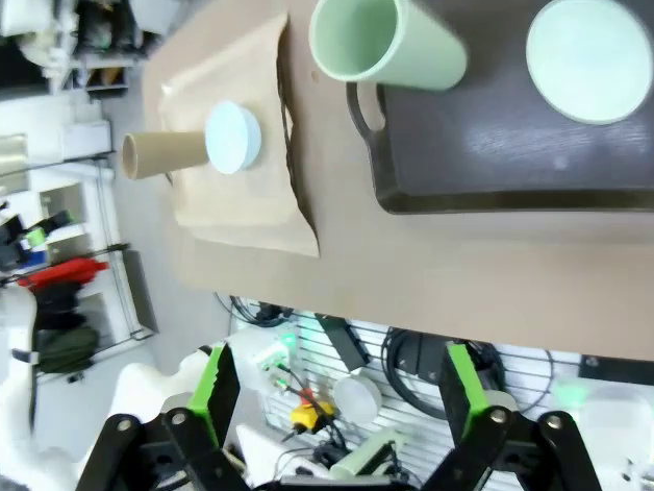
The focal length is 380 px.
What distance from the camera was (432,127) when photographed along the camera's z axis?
0.401m

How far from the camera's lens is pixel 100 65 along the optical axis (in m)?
2.278

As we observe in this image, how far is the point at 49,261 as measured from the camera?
2.979m

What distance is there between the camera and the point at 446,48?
0.976 ft

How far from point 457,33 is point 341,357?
0.646 m

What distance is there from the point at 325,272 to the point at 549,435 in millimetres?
494

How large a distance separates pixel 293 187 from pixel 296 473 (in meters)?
0.799

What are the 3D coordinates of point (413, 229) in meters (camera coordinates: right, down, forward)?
(0.106, -0.019, 0.455)

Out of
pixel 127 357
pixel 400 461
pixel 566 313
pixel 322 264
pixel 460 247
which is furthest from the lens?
pixel 127 357

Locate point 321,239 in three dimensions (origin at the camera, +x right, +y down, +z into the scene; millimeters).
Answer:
(-8, -9, 561)

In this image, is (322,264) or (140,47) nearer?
(322,264)

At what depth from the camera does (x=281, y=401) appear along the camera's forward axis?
3.276 ft

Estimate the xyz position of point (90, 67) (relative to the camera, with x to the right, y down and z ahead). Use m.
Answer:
(-1.780, -1.347, 2.233)

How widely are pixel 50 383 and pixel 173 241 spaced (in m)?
3.495

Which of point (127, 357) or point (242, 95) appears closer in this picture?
point (242, 95)

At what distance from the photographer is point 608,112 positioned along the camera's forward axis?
0.773ft

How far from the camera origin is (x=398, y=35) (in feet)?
0.770

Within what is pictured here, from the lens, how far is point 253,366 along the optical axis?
85.3 cm

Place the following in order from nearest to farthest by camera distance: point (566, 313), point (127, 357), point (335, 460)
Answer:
point (566, 313), point (335, 460), point (127, 357)

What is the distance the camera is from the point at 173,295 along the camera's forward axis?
304.5cm

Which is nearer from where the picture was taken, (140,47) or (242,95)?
(242,95)

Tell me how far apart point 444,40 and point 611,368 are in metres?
0.498

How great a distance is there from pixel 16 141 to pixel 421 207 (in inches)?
152.11
